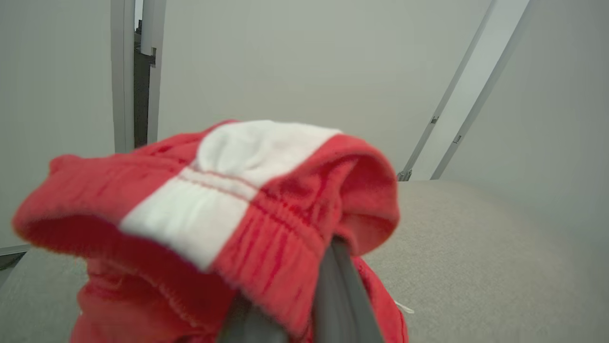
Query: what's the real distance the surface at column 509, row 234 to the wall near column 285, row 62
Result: 61.6 centimetres
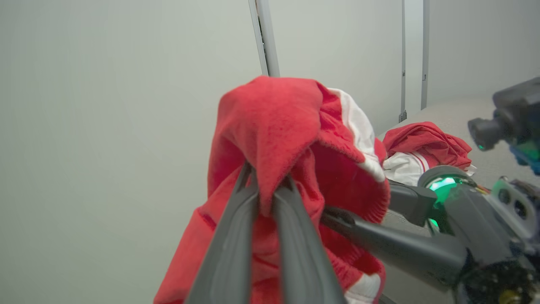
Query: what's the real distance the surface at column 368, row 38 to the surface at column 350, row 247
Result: 122.1 centimetres
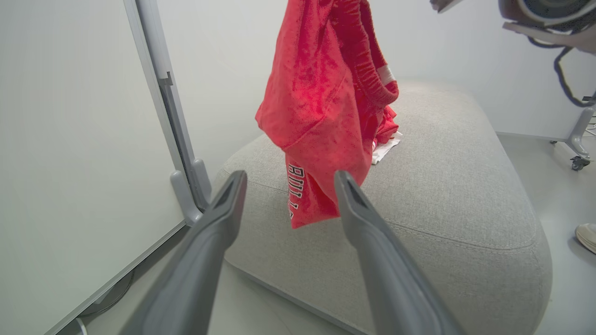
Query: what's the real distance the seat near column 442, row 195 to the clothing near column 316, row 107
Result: 25.9 centimetres
